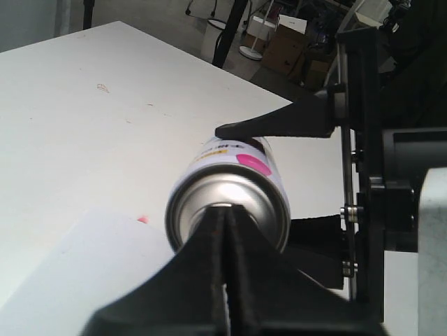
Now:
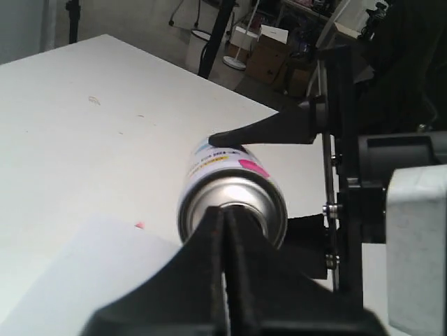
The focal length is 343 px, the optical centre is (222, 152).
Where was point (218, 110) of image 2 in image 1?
[231, 100]
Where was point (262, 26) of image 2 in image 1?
[280, 16]
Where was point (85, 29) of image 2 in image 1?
[100, 18]
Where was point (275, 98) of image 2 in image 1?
[291, 89]
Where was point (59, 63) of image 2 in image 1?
[68, 49]
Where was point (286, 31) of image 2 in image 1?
[305, 21]
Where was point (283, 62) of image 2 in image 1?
[301, 53]
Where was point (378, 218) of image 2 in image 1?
[404, 223]
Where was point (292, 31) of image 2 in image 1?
[311, 21]
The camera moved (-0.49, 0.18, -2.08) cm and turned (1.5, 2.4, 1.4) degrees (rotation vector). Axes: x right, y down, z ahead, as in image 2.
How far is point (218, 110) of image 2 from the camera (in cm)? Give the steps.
Same point in image 1: (231, 100)
Lens distortion: small
With the camera's turn undone = (231, 100) rotated by (-1.5, -2.4, -1.4) degrees = (215, 109)
Disparity in x = 215 − 218 = -3 px, too small to triangulate
Depth by eye ≈ 63.1 cm
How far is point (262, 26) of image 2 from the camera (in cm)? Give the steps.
Same point in image 1: (280, 16)
Lens distortion: small
With the camera's turn undone = (280, 16) rotated by (-1.5, -2.4, -1.4) degrees = (262, 26)
Disparity in x = 262 − 262 = 0 px, too small to triangulate
Depth by eye ≈ 351.0 cm
